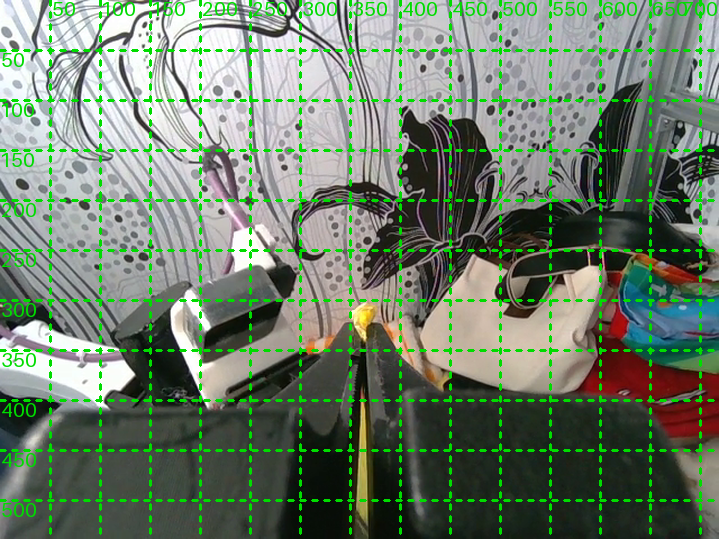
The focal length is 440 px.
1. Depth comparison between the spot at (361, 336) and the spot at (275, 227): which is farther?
The spot at (275, 227)
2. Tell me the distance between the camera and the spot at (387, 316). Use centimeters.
86.4 centimetres
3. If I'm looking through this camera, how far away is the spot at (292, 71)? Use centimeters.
57.6 centimetres
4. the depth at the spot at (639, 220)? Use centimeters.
64.2 centimetres
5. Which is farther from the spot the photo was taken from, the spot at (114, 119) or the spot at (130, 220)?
The spot at (130, 220)
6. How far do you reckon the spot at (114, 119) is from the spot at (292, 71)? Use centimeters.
24.3 centimetres
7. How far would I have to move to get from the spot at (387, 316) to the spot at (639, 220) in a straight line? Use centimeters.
45.5 centimetres
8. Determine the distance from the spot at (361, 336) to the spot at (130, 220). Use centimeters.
63.9 centimetres
